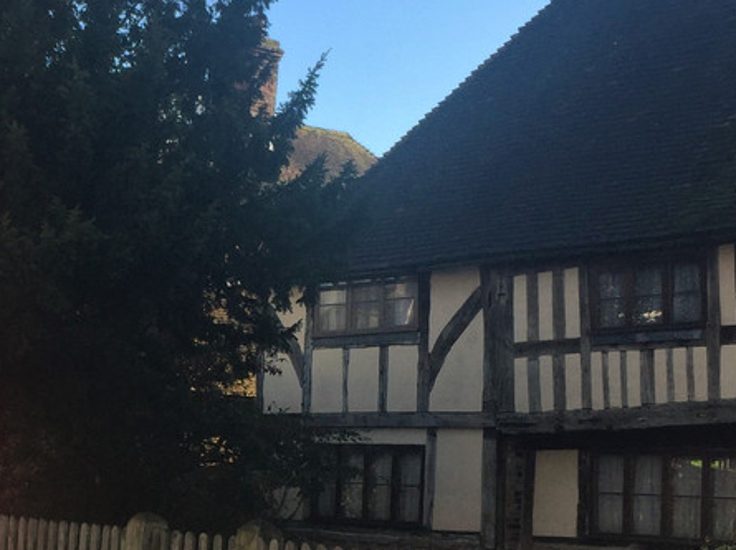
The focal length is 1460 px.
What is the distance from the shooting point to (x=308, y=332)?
75.8 feet

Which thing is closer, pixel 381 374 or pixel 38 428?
pixel 38 428

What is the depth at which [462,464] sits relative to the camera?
2090cm

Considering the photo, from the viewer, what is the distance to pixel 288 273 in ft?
47.9

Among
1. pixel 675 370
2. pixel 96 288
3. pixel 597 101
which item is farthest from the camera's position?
pixel 597 101

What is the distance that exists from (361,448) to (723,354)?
597cm

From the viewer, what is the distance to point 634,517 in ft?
64.6

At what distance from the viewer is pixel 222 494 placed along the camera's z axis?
1437cm

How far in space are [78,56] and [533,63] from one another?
38.5 feet

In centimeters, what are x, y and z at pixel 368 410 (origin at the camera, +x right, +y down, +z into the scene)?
(-1, 205, 2210)

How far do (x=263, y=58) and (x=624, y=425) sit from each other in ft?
21.4

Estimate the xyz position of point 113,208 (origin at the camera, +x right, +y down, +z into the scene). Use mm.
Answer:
(-2350, -612, 13386)

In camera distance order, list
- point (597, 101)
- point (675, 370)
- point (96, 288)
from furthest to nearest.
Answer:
point (597, 101) → point (675, 370) → point (96, 288)

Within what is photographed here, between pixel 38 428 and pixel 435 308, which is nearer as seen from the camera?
pixel 38 428

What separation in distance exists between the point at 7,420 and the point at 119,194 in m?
2.34

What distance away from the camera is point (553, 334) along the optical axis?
65.5 ft

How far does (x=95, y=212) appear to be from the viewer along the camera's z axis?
13.4 metres

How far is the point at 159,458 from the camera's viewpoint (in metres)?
14.0

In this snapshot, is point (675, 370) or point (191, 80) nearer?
point (191, 80)

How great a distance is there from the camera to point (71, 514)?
46.0 feet

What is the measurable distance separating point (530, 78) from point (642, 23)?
1.92 meters

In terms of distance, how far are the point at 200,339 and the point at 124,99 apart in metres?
2.57

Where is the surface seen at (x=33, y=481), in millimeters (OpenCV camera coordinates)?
(-3296, 2041, 14173)
